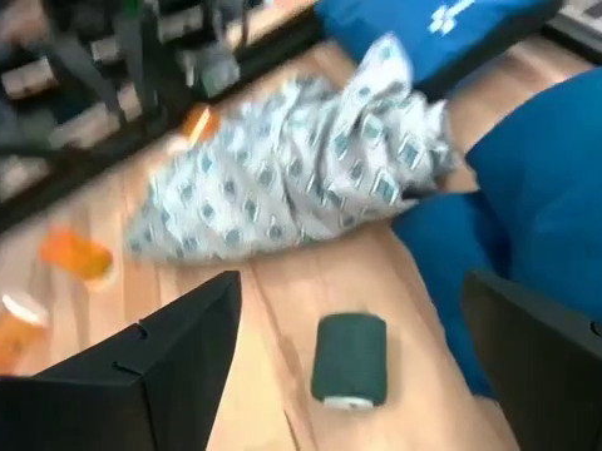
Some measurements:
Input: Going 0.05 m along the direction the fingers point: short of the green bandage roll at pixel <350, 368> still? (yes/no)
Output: yes
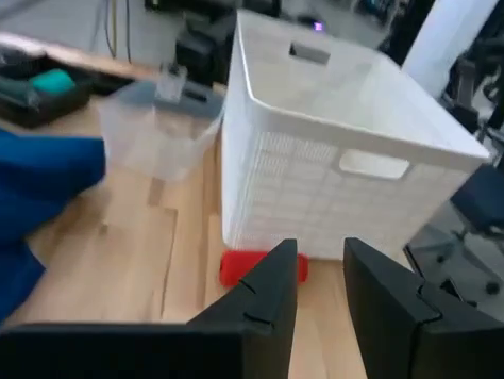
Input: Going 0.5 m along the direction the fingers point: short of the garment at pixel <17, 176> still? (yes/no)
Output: no
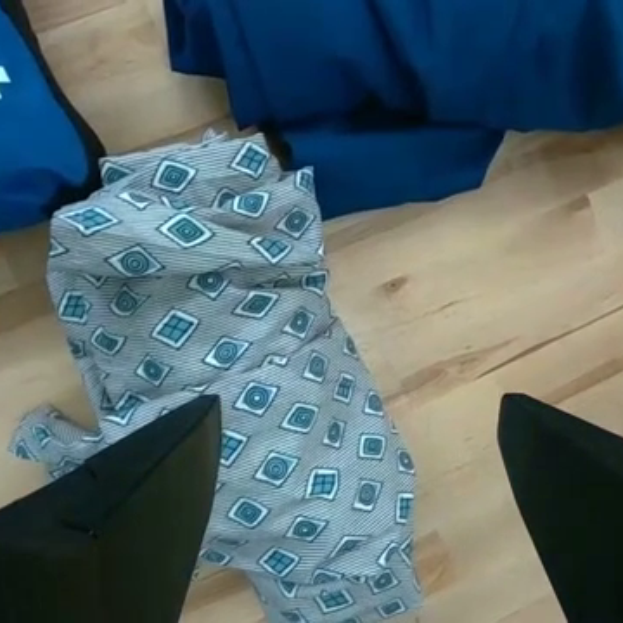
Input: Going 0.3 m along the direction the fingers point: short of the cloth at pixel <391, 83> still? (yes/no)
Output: no
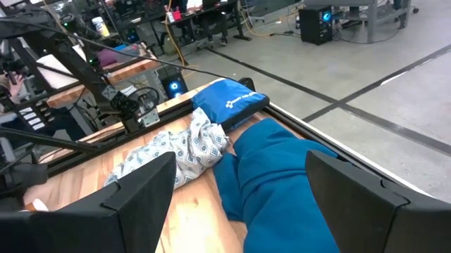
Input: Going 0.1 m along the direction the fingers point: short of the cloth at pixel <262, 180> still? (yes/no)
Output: yes
